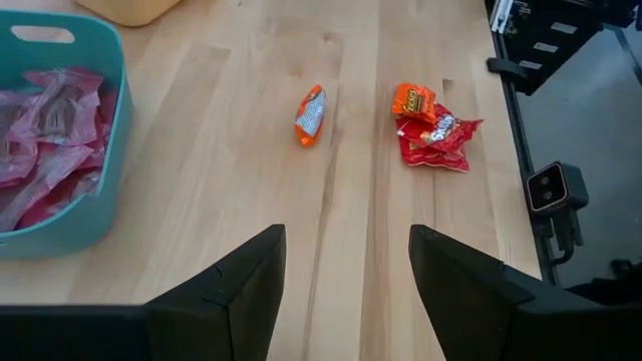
Where would the red pack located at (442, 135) land, top or bottom, once the image is given a quarter-turn counterclockwise?
Answer:
top
To put the red pack dead centre, is aiming the camera a bit more to the right the correct fix?
Answer:
yes
